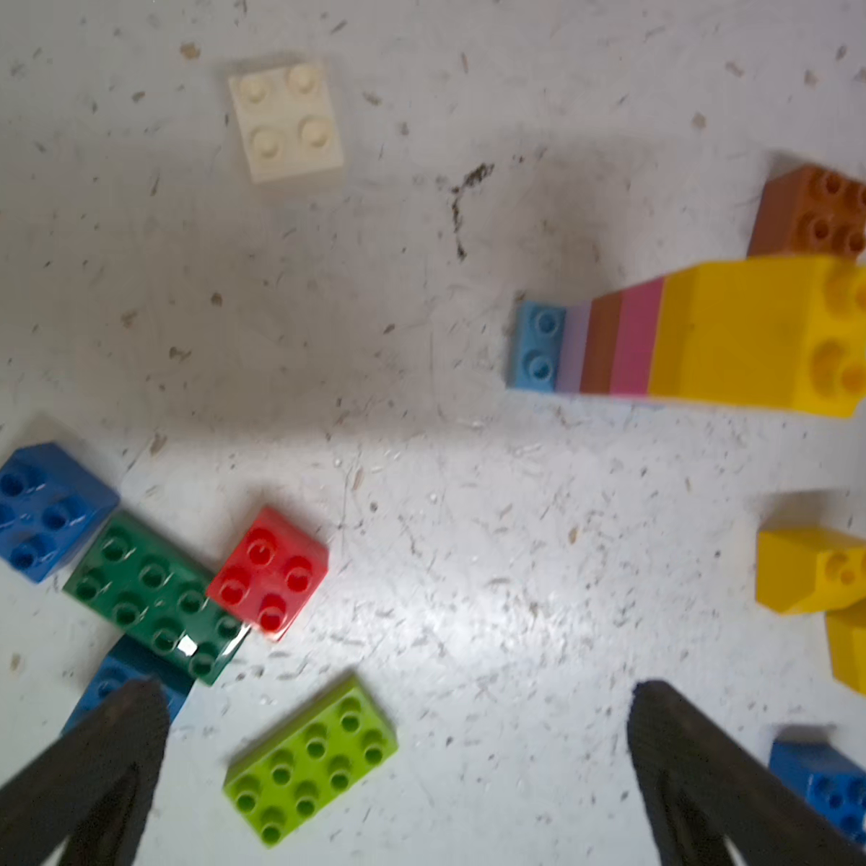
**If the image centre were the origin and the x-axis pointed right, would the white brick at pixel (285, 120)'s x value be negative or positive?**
negative

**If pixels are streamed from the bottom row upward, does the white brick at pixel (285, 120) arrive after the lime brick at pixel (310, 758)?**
yes

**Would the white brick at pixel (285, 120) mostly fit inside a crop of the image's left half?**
yes

